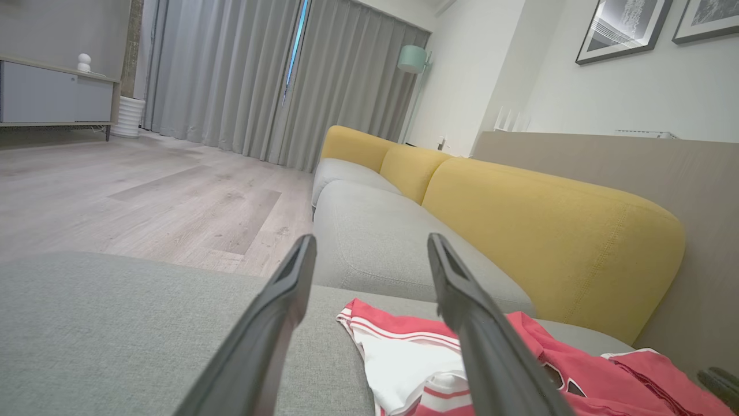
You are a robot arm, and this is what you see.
distance camera to the spot at 345,59	333.6cm
estimated depth of the spot at 82,272	31.4cm
camera-nearest of the spot at 422,210 and the spot at 403,219	the spot at 403,219
the spot at 115,227 z-depth	107.9cm
